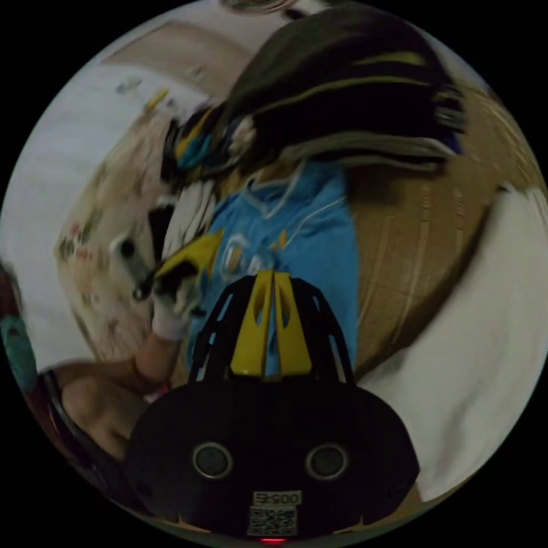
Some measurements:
shirt pixel ... (319, 251)
brown mat (x, y) ... (399, 245)
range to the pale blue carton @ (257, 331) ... Pale blue carton not visible.
larger camera distance the spot at pixel (303, 166) or the spot at pixel (385, 268) ... The spot at pixel (303, 166).
